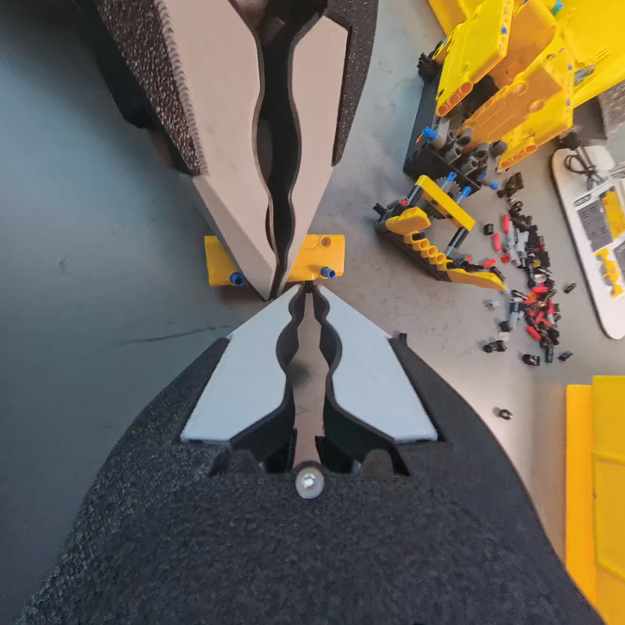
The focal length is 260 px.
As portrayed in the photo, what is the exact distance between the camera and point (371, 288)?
0.177m

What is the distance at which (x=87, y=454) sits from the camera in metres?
0.108

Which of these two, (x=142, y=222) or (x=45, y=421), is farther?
(x=142, y=222)

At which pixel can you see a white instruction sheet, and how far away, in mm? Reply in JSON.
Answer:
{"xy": [595, 236], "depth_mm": 297}

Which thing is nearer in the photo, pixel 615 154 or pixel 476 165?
pixel 476 165

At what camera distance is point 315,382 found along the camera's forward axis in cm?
15.2

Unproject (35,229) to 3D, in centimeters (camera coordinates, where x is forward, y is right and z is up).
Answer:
(11.1, -11.7, 3.5)

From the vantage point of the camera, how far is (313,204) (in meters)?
0.113

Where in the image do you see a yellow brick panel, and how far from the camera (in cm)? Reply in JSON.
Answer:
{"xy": [314, 258], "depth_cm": 14.4}

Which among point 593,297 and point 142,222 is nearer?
point 142,222

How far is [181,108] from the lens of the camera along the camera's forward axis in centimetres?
6.9

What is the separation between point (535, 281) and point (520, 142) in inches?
4.92

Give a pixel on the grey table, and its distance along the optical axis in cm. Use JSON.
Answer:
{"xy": [389, 304], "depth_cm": 18.1}

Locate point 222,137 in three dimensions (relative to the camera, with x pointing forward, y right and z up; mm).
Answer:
(79, -27, 53)

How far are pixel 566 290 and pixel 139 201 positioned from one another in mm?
375

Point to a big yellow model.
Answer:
(507, 74)

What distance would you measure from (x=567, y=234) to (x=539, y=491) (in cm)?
26.2

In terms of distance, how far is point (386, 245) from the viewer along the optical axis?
0.612ft

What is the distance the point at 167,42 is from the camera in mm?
62

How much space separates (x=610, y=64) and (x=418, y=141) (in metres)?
0.334

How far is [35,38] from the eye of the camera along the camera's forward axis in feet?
0.391
